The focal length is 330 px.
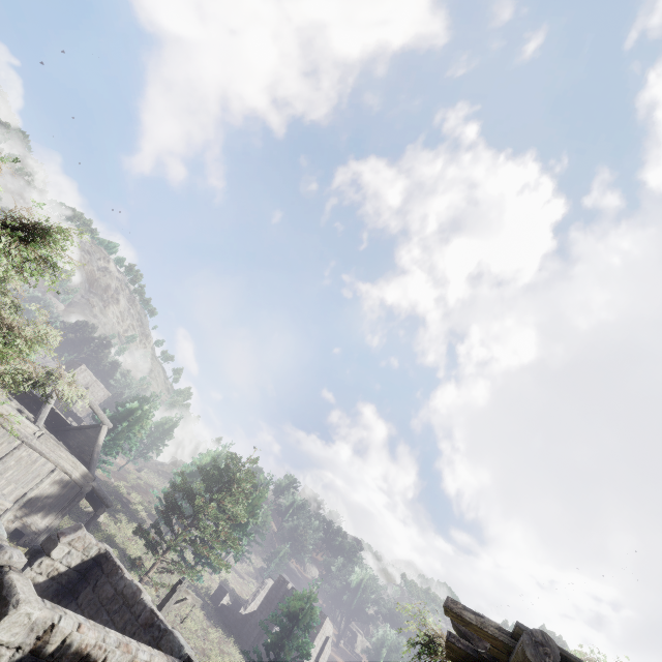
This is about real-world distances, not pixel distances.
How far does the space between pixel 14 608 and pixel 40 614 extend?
1.47ft

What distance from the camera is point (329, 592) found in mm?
72500

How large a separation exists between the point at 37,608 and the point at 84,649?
130 centimetres

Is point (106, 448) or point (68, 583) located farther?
point (106, 448)

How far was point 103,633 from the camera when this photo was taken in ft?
18.0

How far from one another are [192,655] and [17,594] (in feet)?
19.5

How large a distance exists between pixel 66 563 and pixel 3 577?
273 inches

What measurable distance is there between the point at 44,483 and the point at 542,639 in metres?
24.0

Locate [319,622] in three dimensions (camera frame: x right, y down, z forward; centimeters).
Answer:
(-82, 1997, 2270)

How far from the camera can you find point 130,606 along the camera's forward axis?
9.16 metres

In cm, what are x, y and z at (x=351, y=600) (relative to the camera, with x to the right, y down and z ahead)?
(373, 4986, 6125)

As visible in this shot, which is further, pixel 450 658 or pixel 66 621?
pixel 450 658

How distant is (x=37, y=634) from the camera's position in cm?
463

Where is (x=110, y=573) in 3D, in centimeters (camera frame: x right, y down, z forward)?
(-671, 737, 1006)

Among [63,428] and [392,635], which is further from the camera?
[392,635]

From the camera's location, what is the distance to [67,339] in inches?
2908

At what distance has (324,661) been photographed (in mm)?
35500

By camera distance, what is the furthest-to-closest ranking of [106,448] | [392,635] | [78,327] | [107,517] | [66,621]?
1. [78,327]
2. [392,635]
3. [107,517]
4. [106,448]
5. [66,621]

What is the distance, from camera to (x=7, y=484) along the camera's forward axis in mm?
17047

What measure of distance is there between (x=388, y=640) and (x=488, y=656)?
62.6 m

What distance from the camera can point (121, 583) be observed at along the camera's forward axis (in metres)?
9.73

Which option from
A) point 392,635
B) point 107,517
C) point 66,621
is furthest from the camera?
point 392,635

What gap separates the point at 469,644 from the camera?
16.7 ft
